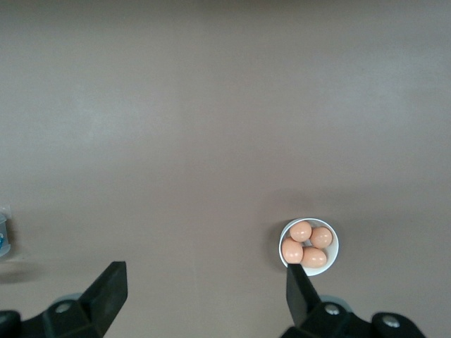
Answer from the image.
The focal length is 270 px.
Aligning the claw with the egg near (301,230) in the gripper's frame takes 0.158m right and 0.100m down.
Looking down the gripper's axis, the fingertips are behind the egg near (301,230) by 0.355m.
